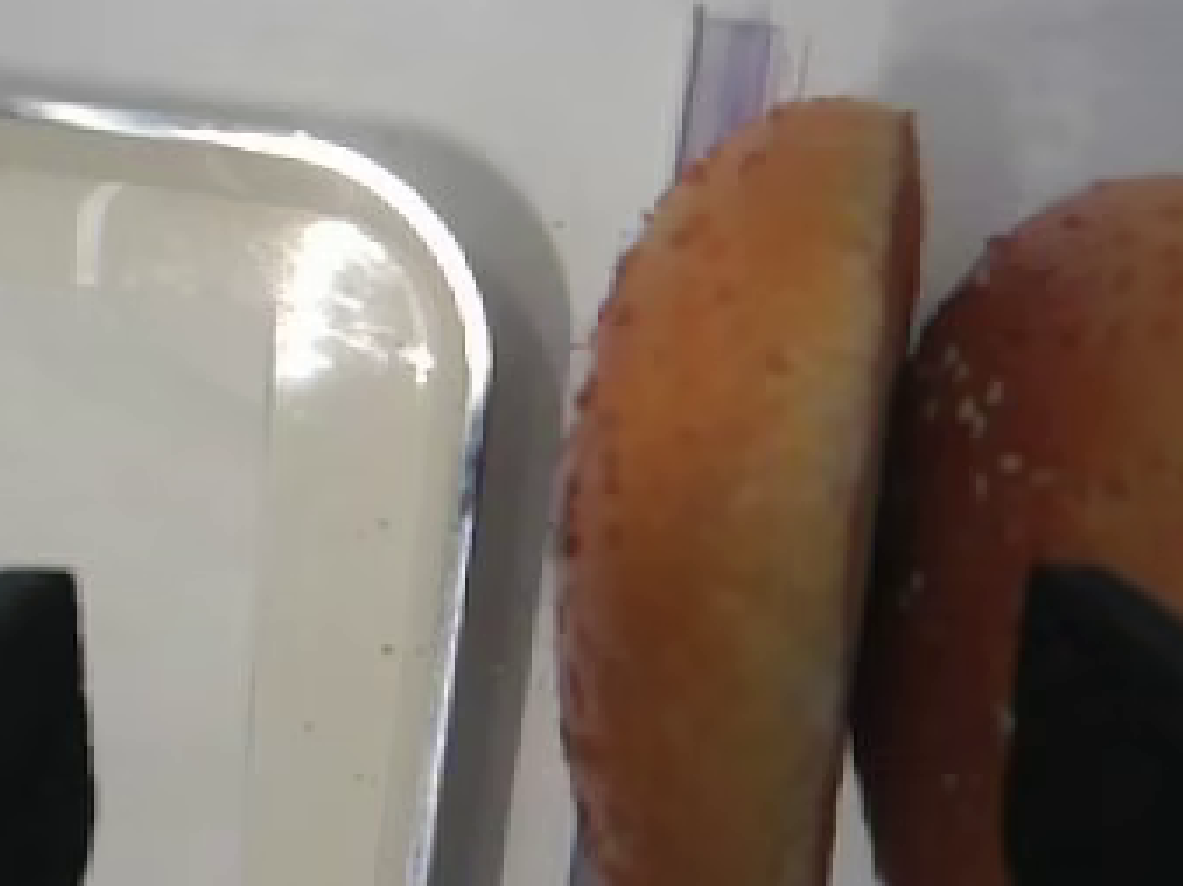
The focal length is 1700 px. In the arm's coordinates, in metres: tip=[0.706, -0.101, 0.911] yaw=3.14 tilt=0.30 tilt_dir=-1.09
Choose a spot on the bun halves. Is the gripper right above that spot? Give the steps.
Bun halves: pixel (964, 590)
Going straight down, the gripper lands at: (576, 612)
Gap right in the picture ≈ 0.033 m
Gap up in the picture ≈ -0.003 m
Picture right, in the arm's axes = (cos(yaw), sin(yaw)) = (cos(3.14), sin(3.14)) = (-1.000, 0.002)
Picture up, in the arm's axes = (-sin(yaw), cos(yaw)) = (-0.002, -1.000)
Move = gap right * picture right + gap up * picture up = 0.033 * (-1.000, 0.002) + (-0.003) * (-0.002, -1.000) = (-0.033, 0.003) m
Goal = tip + move = (0.706, -0.101) + (-0.033, 0.003) = (0.673, -0.098) m
Distance to move = sqrt((-0.033)^2 + 0.003^2) = 0.033 m
Lined up (within 0.02 m)? 0.033 >= 0.02, so no
